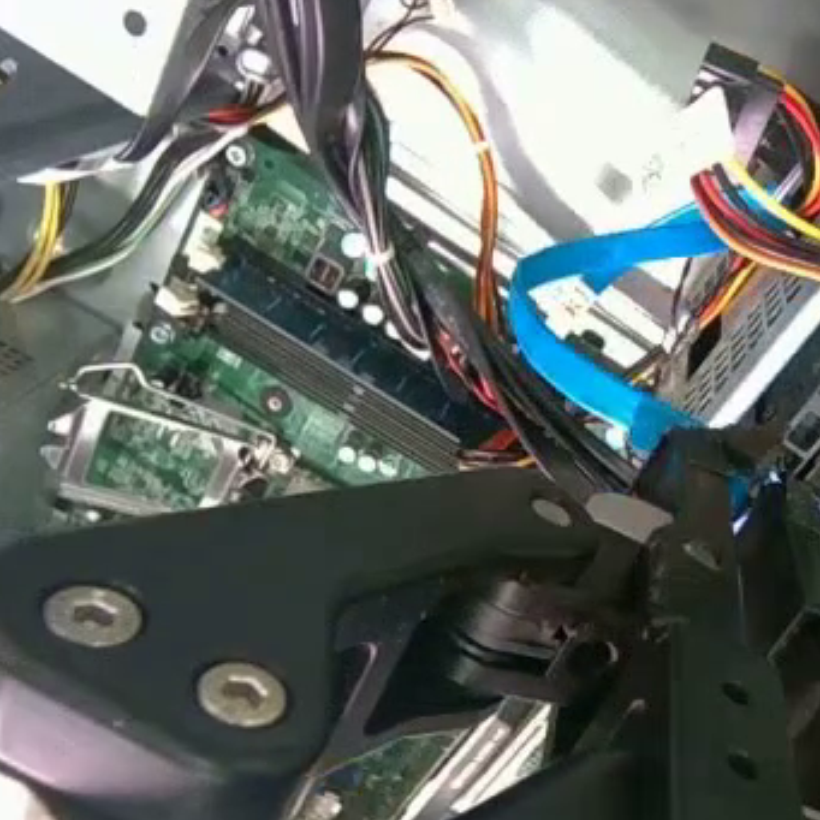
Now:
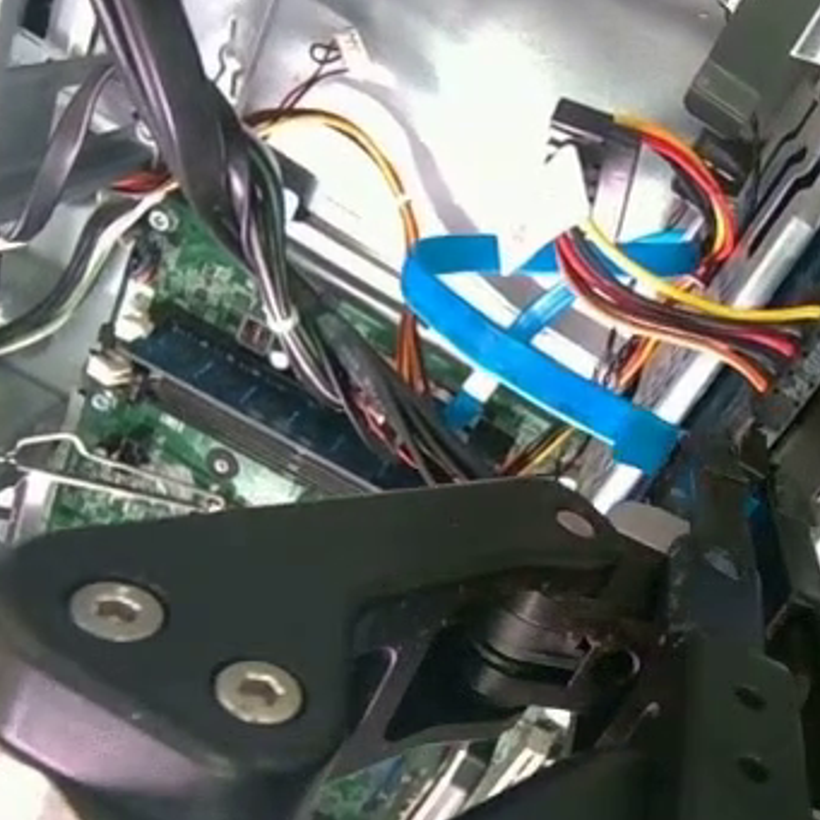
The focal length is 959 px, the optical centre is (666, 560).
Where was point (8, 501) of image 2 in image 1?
[65, 427]
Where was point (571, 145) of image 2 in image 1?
[718, 87]
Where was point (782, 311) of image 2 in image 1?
out of view
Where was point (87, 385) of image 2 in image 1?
[146, 318]
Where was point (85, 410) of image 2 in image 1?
[141, 342]
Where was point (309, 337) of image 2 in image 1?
[401, 272]
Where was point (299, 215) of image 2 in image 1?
hidden
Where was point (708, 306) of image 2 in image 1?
out of view
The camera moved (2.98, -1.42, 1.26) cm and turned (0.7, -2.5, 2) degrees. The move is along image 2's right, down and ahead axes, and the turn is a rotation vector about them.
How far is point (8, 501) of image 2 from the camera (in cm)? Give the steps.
Same point in image 1: (65, 427)
Lens distortion: too large to triangulate
Depth ≈ 32.0 cm
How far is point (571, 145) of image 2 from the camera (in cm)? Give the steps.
Same point in image 1: (718, 87)
Lens distortion: small
Without the rotation = (718, 87) rotated by (-0.7, 2.5, -2) degrees = (743, 98)
Disparity in x = 743 − 571 = 172 px
Pixels from centre = 743 − 666 = 77 px
Depth = (focal length × move right − pixels from centre × move ahead) ÷ disparity = (959 × 2.98 − 77 × 1.26) ÷ 172 = (2857.82 − 97.02) ÷ 172 = 2760.8 ÷ 172 = 16.1 cm
